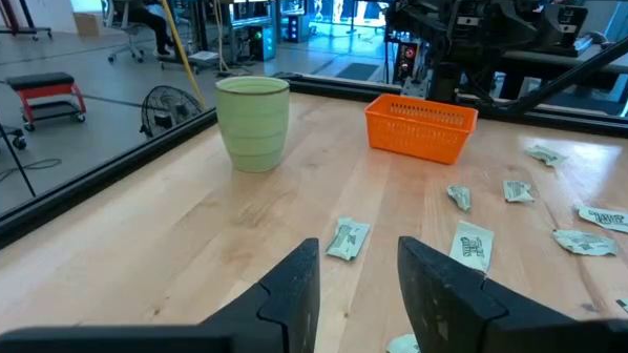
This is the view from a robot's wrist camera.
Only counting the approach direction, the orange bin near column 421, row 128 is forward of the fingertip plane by 35.9 cm.
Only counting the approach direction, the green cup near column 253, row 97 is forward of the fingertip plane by 28.2 cm.
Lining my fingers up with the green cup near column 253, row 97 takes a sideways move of 8.8 cm to the left.
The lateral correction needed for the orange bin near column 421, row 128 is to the right.
